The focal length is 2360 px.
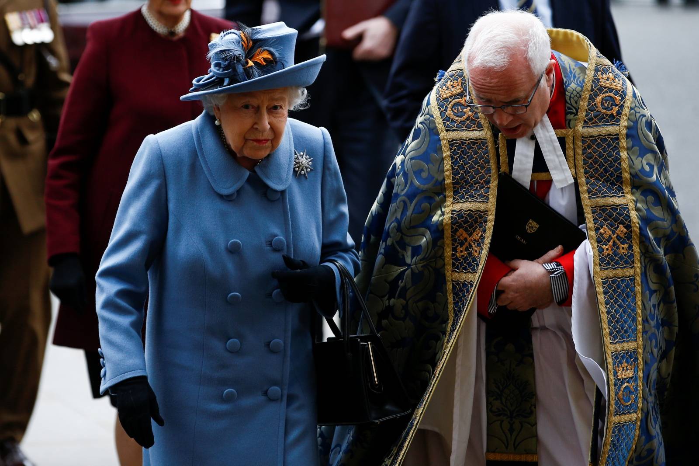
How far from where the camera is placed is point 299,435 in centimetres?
645

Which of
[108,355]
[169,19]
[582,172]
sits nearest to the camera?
[108,355]

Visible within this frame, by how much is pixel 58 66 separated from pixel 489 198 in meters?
3.59

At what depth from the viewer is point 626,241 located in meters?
7.01

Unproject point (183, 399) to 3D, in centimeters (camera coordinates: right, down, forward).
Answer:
(-44, 44, 624)

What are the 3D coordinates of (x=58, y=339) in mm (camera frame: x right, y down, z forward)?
(-1067, 390, 8633)

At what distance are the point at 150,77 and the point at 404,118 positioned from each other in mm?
2171

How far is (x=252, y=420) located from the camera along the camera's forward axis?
6305mm

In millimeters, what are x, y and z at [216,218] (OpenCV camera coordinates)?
(-350, -37, 6199)

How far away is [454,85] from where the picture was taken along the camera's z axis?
7.32 m

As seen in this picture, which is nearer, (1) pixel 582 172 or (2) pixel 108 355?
(2) pixel 108 355

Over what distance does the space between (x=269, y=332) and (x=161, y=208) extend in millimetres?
470

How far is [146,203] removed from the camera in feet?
20.0

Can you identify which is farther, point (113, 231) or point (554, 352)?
point (554, 352)

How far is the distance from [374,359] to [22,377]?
371 centimetres

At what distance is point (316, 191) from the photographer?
6.59 meters

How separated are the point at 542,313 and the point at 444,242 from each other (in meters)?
0.45

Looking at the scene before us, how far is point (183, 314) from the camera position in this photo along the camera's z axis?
6.21 metres

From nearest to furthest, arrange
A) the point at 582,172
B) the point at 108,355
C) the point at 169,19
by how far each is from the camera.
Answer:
the point at 108,355 < the point at 582,172 < the point at 169,19

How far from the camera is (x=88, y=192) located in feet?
27.7

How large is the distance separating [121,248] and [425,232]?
137 centimetres

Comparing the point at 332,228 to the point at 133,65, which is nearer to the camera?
the point at 332,228

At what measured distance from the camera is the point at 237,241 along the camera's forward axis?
6168mm
